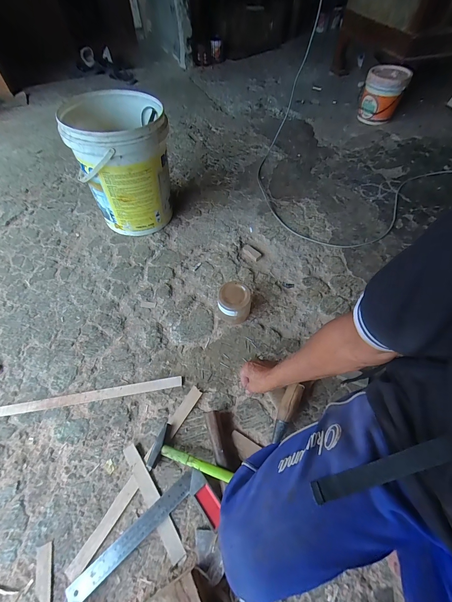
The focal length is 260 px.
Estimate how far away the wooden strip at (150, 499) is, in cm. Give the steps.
Edge pixels: (129, 445), (180, 562)
Actual size ~ 27.1 cm
Apparent size = sqrt((180 - 129)**2 + (562 - 445)**2) = 128 px
Distance = focal length * actual size / apparent size = 260 * 27.1 / 128 = 55.0 cm
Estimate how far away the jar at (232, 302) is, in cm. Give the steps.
Edge pixels: (234, 281), (234, 324)
Actual size ~ 12.6 cm
Apparent size = 324 - 281 = 43 px
Distance = focal length * actual size / apparent size = 260 * 12.6 / 43 = 76.2 cm
